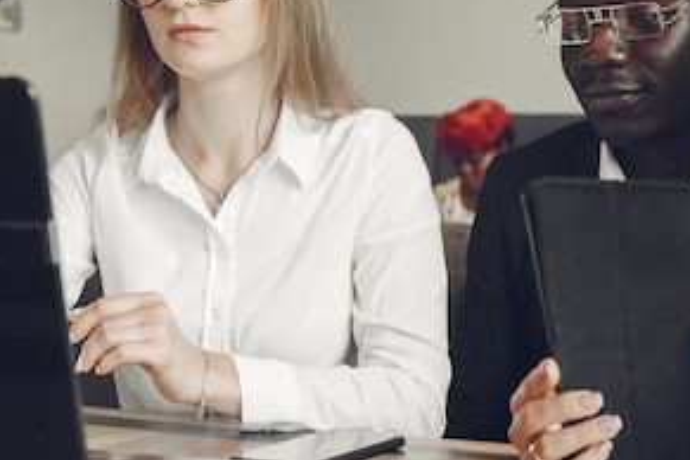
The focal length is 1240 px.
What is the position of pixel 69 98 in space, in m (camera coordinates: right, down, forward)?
(-1.47, -0.71, 6.78)

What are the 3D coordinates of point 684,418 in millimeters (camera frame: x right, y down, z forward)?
(224, 125, 810)

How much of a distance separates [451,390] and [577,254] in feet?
2.98

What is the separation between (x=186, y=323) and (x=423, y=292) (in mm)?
320

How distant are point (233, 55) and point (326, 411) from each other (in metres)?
0.52

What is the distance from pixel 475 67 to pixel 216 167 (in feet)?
14.5

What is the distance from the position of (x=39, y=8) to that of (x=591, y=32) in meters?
5.30

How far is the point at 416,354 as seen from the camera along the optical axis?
152 centimetres

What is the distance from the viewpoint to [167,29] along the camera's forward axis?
162 cm

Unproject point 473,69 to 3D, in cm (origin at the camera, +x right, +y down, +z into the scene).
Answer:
(63, -78, 604)

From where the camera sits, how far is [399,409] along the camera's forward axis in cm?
143

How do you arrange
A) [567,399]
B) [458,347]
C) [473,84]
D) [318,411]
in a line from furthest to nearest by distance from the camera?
[473,84]
[458,347]
[318,411]
[567,399]

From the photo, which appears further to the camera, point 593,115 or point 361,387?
point 593,115

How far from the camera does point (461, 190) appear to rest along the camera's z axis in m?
4.07

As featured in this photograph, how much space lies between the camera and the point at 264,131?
1.74 metres

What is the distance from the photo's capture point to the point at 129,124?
180 cm

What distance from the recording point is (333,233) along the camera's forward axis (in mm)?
1628

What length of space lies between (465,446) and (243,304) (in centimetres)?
58

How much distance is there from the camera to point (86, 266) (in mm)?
1757

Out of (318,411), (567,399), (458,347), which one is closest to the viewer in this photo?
(567,399)

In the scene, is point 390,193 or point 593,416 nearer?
point 593,416

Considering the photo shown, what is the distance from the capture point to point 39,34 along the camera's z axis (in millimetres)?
6552

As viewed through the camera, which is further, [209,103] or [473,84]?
[473,84]
